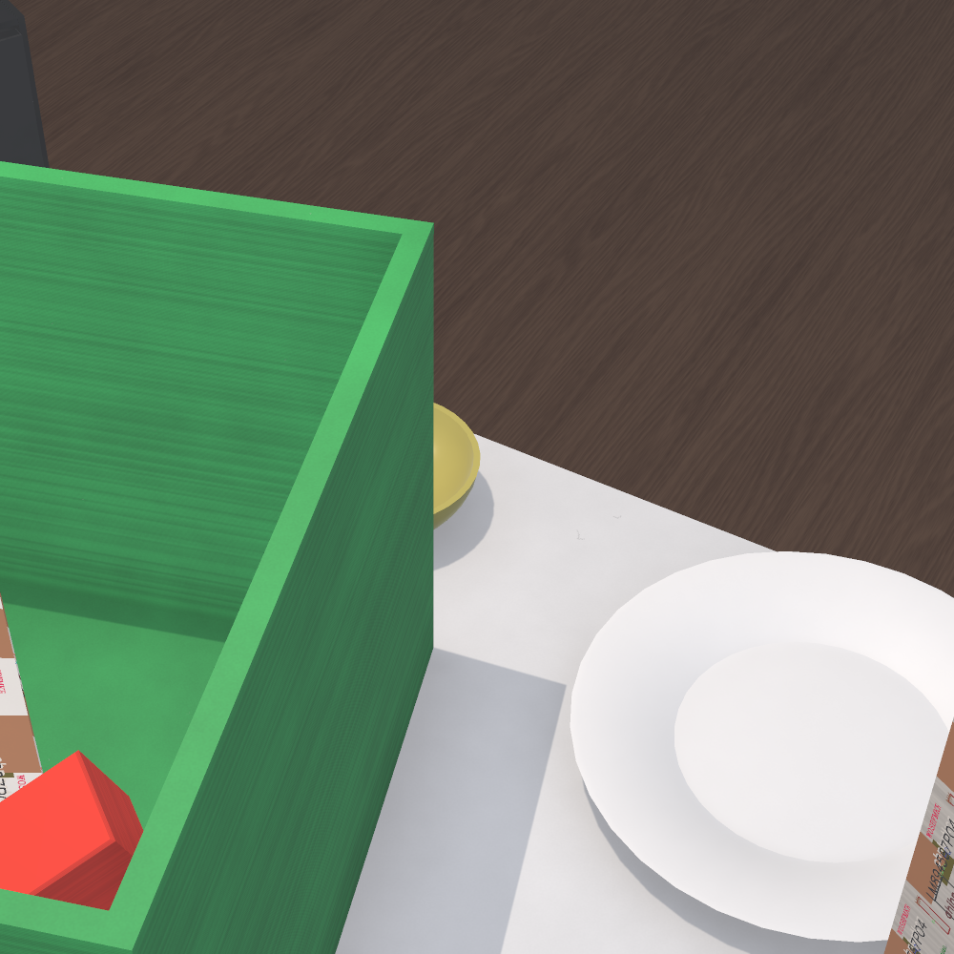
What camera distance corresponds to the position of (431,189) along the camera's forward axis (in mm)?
2708

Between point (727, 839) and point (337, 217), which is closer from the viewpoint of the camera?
point (337, 217)

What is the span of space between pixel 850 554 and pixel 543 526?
54.35 inches

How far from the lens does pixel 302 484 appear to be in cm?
54.7

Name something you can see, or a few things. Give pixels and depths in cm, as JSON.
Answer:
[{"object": "plate", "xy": [772, 735], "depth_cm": 75.7}]

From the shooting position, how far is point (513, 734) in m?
0.761

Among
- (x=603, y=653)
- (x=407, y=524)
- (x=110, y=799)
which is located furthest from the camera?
(x=603, y=653)

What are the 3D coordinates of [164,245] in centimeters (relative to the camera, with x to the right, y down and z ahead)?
(-11.2, -8.3, 66.7)

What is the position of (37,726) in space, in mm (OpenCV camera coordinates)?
(-179, 102, 756)

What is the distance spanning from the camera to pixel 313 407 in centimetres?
70.4

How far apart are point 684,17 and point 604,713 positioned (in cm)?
251.0

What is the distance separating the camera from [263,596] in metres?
0.513

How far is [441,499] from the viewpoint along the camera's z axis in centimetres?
85.3

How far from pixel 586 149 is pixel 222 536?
6.929 ft

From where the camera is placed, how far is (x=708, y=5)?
3124 millimetres

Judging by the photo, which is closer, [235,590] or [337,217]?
[337,217]

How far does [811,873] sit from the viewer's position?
704mm

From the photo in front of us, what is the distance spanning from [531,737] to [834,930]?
148mm
